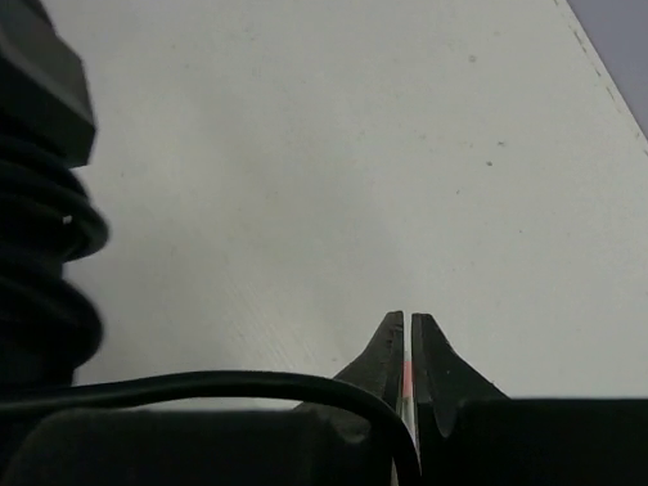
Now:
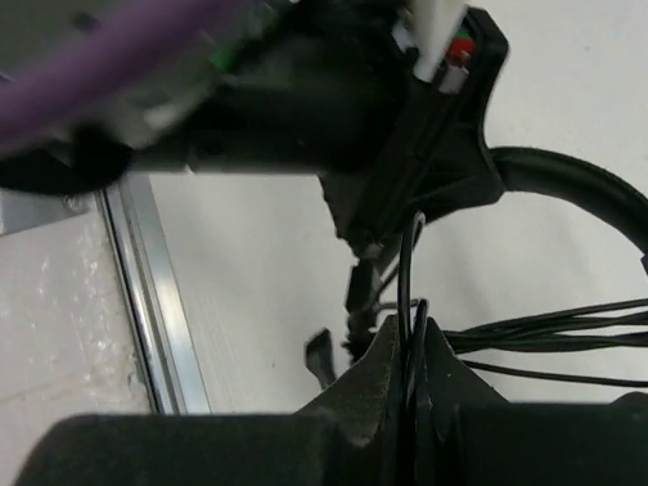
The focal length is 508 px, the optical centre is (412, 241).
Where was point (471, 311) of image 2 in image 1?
[209, 264]
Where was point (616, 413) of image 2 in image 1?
on the gripper
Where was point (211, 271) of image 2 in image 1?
out of view
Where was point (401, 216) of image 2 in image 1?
moved
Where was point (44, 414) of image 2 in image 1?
out of view
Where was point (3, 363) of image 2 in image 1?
out of view
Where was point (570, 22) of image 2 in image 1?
out of view
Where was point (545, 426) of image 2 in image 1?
on the gripper
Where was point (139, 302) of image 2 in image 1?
out of view
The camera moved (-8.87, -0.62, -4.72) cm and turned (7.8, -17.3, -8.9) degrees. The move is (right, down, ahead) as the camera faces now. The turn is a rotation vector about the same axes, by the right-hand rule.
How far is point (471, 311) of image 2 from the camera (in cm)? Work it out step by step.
Same point in image 1: (209, 264)
Lens distortion: small
Corrected for the turn = (209, 264) rotated by (-7.8, 17.3, 8.9) degrees = (364, 312)
Disparity in x = 364 − 471 = -107 px
Pixels from centre = 364 − 412 = -48 px
Depth = (focal length × move right − pixels from centre × move ahead) / disparity = (508 × (-8.87) − (-48) × (-4.72)) / (-107) = (-4505.96 − 226.56) / (-107) = -4732.52 / (-107) = 44.2 cm
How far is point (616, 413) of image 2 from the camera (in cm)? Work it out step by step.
Same point in image 1: it moves with the camera, so can't triangulate
Estimated depth ≈ 3.4 cm
